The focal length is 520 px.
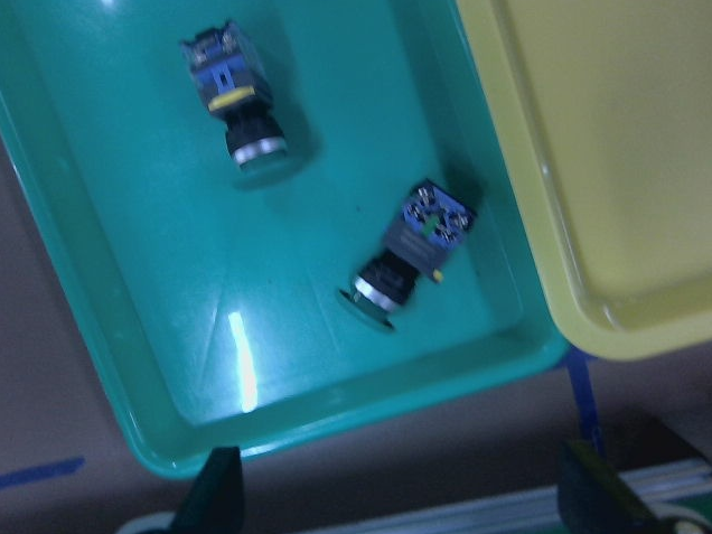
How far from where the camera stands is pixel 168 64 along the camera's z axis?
283 mm

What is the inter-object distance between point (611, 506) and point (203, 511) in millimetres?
89

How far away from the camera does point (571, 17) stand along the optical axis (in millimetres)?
258

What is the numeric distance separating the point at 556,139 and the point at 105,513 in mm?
348

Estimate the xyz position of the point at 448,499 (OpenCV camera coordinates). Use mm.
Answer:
(53, 135, 301)

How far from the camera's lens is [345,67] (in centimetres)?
27.3

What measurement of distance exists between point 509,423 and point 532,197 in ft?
0.424

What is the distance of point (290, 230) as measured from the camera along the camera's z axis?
0.939ft

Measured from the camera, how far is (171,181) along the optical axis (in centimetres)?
29.1

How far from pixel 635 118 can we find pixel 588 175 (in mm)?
36

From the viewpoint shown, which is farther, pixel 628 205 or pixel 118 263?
pixel 118 263

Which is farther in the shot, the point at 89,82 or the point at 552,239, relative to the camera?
the point at 89,82

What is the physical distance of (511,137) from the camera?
0.783 feet

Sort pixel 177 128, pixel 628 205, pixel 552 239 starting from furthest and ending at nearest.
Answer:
pixel 177 128 > pixel 628 205 > pixel 552 239

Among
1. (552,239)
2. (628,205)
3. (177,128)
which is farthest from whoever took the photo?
(177,128)

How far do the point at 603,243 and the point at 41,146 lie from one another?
308 mm

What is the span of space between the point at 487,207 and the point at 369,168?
6.5cm

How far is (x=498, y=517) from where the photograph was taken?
0.234 m

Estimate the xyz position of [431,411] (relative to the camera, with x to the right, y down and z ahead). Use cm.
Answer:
(4.3, 8.2, 29.4)

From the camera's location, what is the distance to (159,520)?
32.5 cm

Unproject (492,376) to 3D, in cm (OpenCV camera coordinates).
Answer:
(6.8, 5.5, 26.0)

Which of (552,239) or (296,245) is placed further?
(296,245)

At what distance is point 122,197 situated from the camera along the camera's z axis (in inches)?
11.62
